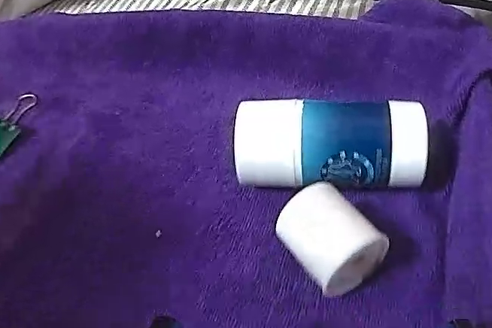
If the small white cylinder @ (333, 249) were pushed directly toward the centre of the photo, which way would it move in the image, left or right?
left
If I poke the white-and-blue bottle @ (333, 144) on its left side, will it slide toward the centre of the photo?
no
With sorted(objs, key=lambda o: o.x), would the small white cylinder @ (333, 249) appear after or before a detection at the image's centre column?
after
